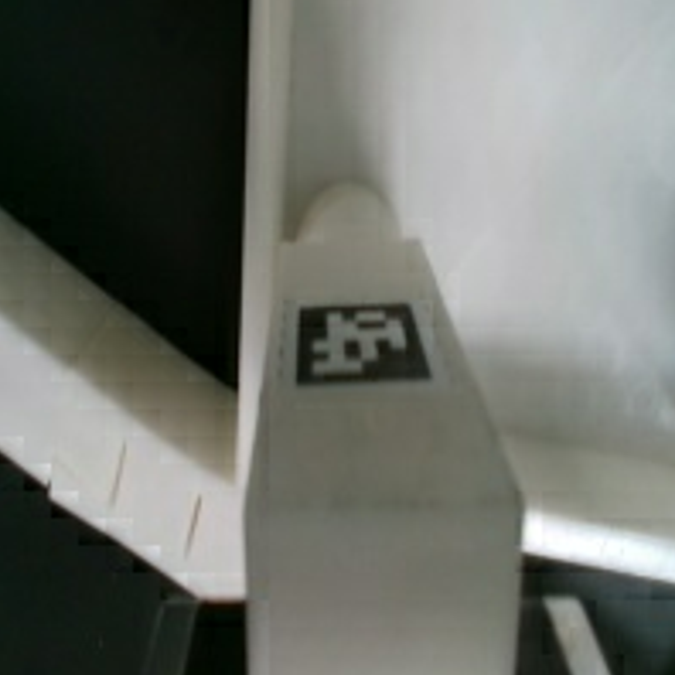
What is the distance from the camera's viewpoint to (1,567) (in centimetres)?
17.4

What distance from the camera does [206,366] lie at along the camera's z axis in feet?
0.520

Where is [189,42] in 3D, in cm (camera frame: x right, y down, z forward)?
(-3.9, -4.4, 14.2)

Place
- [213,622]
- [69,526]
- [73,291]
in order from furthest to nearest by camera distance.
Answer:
[69,526]
[73,291]
[213,622]

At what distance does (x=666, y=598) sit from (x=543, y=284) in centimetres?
7.6

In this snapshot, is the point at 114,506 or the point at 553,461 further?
the point at 553,461

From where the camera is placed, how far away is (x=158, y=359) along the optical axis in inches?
5.87

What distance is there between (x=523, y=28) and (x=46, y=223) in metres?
0.132

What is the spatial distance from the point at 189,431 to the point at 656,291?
12.7 centimetres

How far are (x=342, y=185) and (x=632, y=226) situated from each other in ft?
0.253

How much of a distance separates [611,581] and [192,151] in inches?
5.77

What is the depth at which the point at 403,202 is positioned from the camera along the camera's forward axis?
0.479ft

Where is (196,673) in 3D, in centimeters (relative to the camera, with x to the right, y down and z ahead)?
(-2.1, 2.9, 8.1)

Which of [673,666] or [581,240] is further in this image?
[673,666]

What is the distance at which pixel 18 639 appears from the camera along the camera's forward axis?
18.0cm

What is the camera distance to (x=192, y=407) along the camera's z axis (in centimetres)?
14.5

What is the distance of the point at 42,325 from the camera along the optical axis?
13.2 centimetres

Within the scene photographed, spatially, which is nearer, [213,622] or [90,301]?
[213,622]

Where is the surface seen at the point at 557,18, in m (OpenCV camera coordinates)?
(0.055, -0.045, 0.136)

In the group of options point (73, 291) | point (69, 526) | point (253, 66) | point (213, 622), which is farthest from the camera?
point (69, 526)

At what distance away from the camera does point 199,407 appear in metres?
0.146

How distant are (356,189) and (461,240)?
0.030m

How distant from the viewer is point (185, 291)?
154 mm
